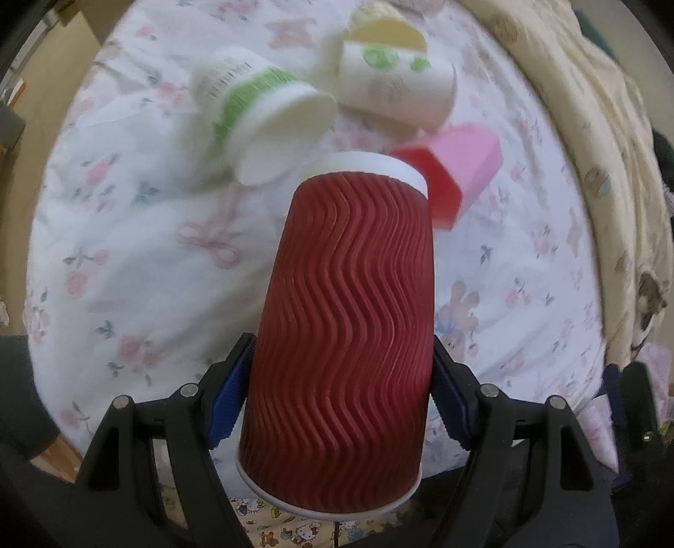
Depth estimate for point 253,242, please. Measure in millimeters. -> 160 millimeters
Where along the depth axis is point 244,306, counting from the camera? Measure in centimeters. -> 15.6 centimeters
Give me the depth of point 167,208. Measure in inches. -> 5.6 inches
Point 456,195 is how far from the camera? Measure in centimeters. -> 13.9 centimeters
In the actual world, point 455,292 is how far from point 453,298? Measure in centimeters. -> 0.5 centimeters
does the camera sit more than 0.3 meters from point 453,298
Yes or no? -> No
